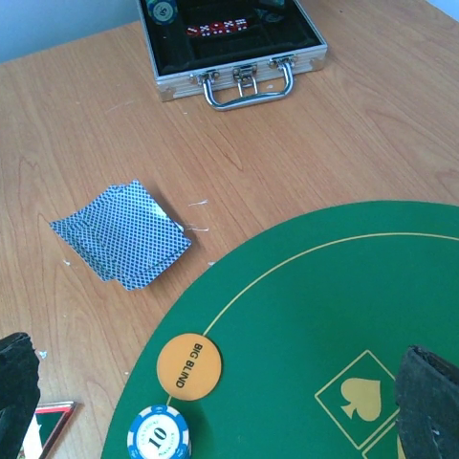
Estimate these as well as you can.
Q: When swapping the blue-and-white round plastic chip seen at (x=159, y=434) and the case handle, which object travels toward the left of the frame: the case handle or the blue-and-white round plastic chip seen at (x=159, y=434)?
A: the case handle
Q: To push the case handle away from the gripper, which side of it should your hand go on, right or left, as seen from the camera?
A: left
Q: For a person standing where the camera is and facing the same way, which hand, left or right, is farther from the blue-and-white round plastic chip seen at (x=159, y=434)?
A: right
